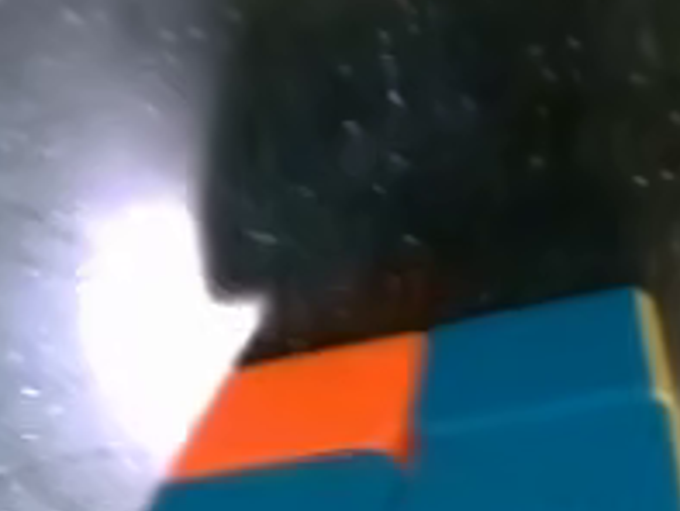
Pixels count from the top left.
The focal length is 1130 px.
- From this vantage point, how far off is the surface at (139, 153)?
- ~13.1 cm
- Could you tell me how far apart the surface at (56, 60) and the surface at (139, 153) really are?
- ~1.3 cm
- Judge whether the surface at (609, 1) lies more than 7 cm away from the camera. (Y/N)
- Y
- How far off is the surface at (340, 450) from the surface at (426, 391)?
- ~1.2 cm
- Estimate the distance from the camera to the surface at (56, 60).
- ~12.9 cm
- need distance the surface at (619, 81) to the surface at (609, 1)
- ~0.9 cm
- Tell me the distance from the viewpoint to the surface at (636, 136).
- ~12.0 cm
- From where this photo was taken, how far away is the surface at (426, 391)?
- ~11.8 cm
